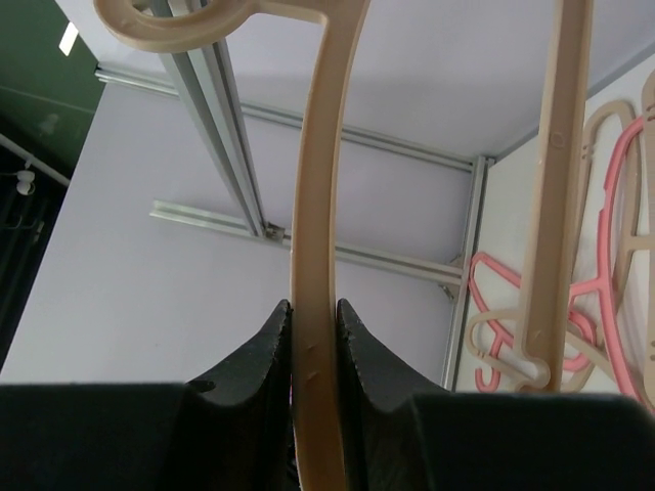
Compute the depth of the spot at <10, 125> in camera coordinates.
Depth: 208.4 cm.
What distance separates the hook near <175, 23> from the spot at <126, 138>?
87.8 cm or so.
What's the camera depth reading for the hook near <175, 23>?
About 14.1 cm.
